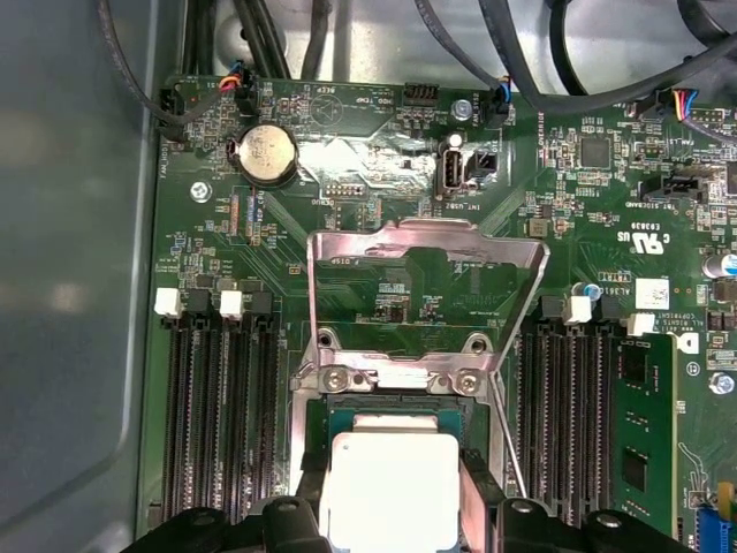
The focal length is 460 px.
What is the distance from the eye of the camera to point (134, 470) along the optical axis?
157 mm

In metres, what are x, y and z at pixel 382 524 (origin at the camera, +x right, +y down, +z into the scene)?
(0.005, 0.078, 0.145)

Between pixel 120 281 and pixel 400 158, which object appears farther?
pixel 400 158

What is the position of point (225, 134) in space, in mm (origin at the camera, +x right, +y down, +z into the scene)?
(-52, -54, 166)

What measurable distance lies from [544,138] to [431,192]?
0.048 metres

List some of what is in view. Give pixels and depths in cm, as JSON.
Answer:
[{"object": "cpu", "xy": [390, 487], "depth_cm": 14.5}, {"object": "raised metal load plate", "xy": [426, 289], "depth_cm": 16.6}]

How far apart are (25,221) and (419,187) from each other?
11.9 cm

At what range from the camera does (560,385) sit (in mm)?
163

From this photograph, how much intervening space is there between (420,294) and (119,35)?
0.423ft

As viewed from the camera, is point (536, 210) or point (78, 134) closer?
point (78, 134)

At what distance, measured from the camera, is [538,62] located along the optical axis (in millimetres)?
187

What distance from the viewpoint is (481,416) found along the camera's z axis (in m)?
0.162

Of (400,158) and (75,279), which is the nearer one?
(75,279)

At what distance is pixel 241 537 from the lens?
0.313 feet

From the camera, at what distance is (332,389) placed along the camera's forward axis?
156 millimetres

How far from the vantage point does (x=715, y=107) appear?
0.177 meters

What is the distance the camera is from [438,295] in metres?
0.166

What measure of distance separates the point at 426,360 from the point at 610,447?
0.073 metres
